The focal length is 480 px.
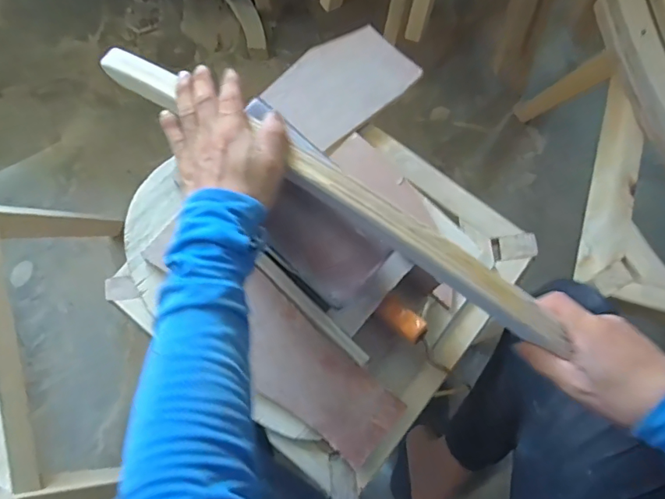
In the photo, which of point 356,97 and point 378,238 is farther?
point 356,97

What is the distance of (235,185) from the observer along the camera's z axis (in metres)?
0.409

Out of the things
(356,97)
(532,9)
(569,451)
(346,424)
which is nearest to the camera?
(569,451)

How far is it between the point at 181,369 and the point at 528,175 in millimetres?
982

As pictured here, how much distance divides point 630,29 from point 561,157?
0.411 meters

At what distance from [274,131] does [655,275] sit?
22.74 inches

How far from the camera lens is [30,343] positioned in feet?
3.336

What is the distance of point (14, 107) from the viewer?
120.6cm

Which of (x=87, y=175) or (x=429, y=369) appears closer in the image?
(x=429, y=369)

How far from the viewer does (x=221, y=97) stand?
0.450 m

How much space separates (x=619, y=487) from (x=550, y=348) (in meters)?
0.209

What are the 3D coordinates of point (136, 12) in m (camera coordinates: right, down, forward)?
(-0.514, -0.621, 1.252)

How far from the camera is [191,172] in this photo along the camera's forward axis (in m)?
0.442

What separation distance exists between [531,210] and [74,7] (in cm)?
128.2

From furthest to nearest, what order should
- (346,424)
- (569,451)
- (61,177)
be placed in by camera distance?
(61,177), (346,424), (569,451)

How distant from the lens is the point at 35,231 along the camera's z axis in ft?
2.700

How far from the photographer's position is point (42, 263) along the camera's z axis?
1080mm

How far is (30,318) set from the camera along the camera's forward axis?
1.032 m

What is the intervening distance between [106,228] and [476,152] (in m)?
0.817

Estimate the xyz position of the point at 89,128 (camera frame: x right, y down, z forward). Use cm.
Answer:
(-59.6, -29.7, 117.3)

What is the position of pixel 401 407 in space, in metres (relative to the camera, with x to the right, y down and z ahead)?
(0.086, 0.198, 0.601)

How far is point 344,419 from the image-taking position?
608mm
